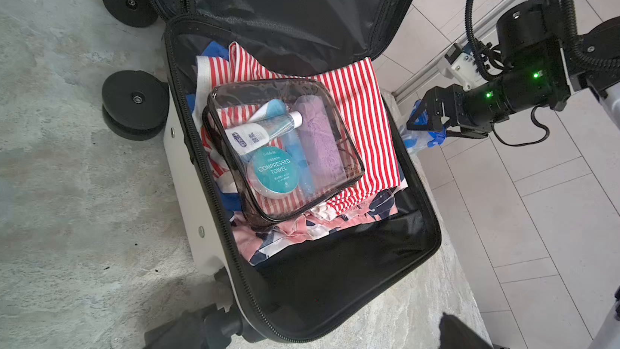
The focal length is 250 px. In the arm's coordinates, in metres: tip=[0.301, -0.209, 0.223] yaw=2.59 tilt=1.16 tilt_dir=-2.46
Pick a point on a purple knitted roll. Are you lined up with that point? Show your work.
Purple knitted roll: at (317, 139)
Spot straight below the gripper: (179, 346)
Gap right in the image ≈ 0.089 m
Gap up in the image ≈ 0.218 m
Image right, in the arm's axes = (cos(yaw), sin(yaw)) = (cos(2.59), sin(2.59)) = (-0.852, 0.524)
Image up, in the arm's axes = (-sin(yaw), cos(yaw)) = (-0.524, -0.852)
Move = gap right × image right + gap up × image up = 0.089 × (-0.852, 0.524) + 0.218 × (-0.524, -0.852) = (-0.190, -0.139) m
Target = tip + move = (0.301, -0.209) + (-0.190, -0.139) = (0.111, -0.348) m
Distance to move = √((-0.190)² + (-0.139)²) = 0.235 m
Lined up (within 0.02 m)? 0.235 ≥ 0.02, so no
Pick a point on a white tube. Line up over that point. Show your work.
White tube: at (250, 136)
Spot straight below the gripper: (179, 346)
Gap right in the image ≈ 0.002 m
Gap up in the image ≈ 0.182 m
Image right, in the arm's axes = (cos(yaw), sin(yaw)) = (cos(2.59), sin(2.59)) = (-0.852, 0.524)
Image up, in the arm's axes = (-sin(yaw), cos(yaw)) = (-0.524, -0.852)
Move = gap right × image right + gap up × image up = 0.002 × (-0.852, 0.524) + 0.182 × (-0.524, -0.852) = (-0.097, -0.154) m
Target = tip + move = (0.301, -0.209) + (-0.097, -0.154) = (0.204, -0.363) m
Distance to move = √((-0.097)² + (-0.154)²) = 0.182 m
Lined up already (within 0.02 m)? 0.182 ≥ 0.02, so no
